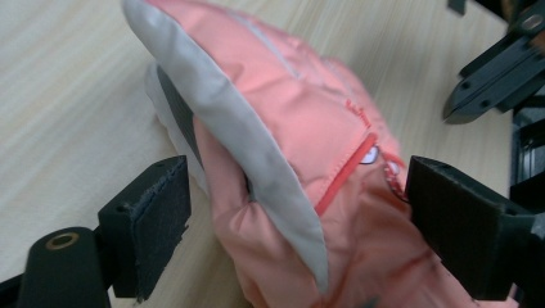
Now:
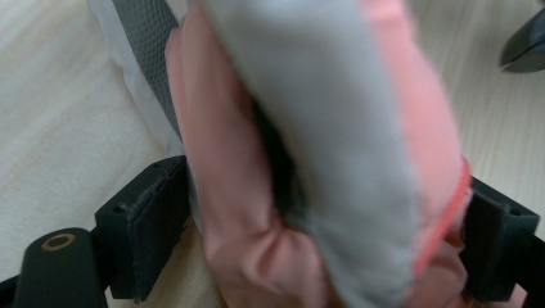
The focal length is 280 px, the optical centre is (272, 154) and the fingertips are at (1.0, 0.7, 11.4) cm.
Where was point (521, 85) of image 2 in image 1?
[472, 129]
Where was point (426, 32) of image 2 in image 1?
[389, 90]
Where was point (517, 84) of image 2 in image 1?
[470, 126]
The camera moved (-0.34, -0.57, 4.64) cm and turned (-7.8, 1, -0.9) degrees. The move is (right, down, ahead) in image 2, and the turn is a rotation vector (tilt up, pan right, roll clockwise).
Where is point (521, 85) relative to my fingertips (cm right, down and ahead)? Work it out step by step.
In image 1: (472, 129)
Lens distortion: small
Corrected for the turn = (472, 129) rotated by (7.8, -1, 0.9) degrees = (469, 94)
Parallax in x = 469 - 521 = -52 px
Pixels from centre = 469 - 272 = 197 px
Depth = (focal length * move right - pixels from centre * move ahead) / parallax = (280 * (-0.34) - 197 * 4.64) / (-52) = (-95.2 - 914.08) / (-52) = -1009.28 / (-52) = 19.4 cm
Right of the camera = (x - centre x) * depth / focal length = (521 - 272) * 19.4 / 280 = 17.3 cm
Down from the camera = (y - centre y) * depth / focal length = (85 - 154) * 19.4 / 280 = -4.8 cm
Offset = (right, down, depth) - fingertips = (17.3, -4.8, 19.4) - (1.0, 0.7, 11.4) = (16.3, -5.5, 8.0) cm
Would closing now pinch that exact spot? no
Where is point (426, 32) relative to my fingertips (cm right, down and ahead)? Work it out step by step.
In image 1: (389, 90)
Lens distortion: small
Corrected for the turn = (389, 90) rotated by (7.8, -1, 0.9) degrees = (389, 51)
Parallax in x = 389 - 426 = -37 px
Pixels from centre = 389 - 272 = 117 px
Depth = (focal length * move right - pixels from centre * move ahead) / parallax = (280 * (-0.34) - 117 * 4.64) / (-37) = (-95.2 - 542.88) / (-37) = -638.08 / (-37) = 17.2 cm
Right of the camera = (x - centre x) * depth / focal length = (426 - 272) * 17.2 / 280 = 9.5 cm
Down from the camera = (y - centre y) * depth / focal length = (32 - 154) * 17.2 / 280 = -7.5 cm
Offset = (right, down, depth) - fingertips = (9.5, -7.5, 17.2) - (1.0, 0.7, 11.4) = (8.5, -8.2, 5.8) cm
Would closing now pinch that exact spot? no
